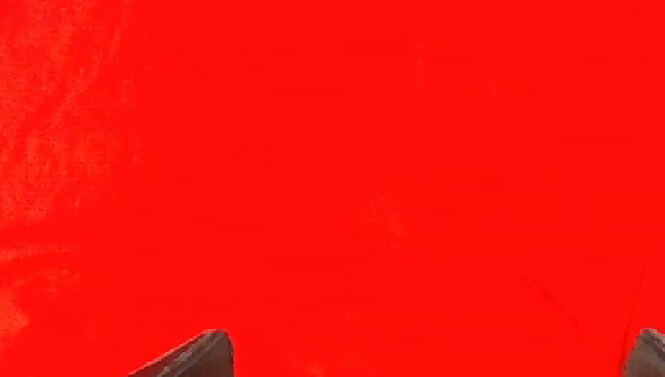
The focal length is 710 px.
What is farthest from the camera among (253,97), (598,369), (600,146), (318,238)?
(253,97)

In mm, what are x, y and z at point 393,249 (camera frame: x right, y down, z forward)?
(29, 29, 327)

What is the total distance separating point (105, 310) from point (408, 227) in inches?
6.58

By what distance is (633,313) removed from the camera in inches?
10.87

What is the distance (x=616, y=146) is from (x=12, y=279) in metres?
0.32

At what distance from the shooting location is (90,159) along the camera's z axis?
41.2cm

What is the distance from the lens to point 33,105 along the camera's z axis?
0.44 metres

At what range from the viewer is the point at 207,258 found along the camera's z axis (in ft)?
1.20

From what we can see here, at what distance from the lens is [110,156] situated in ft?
1.34

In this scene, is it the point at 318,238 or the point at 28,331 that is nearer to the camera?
the point at 318,238

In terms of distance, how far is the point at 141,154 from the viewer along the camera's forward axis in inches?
15.72

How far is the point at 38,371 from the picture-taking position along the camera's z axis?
0.39m

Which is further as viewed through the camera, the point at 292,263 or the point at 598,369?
the point at 292,263

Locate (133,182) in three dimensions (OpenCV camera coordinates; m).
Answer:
(-0.103, -0.002, 0.397)

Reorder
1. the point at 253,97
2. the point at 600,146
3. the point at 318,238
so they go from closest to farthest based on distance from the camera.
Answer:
the point at 600,146 < the point at 318,238 < the point at 253,97

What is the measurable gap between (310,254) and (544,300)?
114 millimetres

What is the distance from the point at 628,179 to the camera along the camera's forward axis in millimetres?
292

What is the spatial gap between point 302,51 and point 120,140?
11.3 cm

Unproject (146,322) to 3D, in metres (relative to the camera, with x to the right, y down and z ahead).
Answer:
(-0.092, 0.068, 0.369)

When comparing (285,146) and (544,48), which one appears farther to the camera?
(285,146)

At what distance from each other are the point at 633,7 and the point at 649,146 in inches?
2.60

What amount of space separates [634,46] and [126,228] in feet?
0.88

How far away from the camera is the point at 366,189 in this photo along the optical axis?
341 millimetres
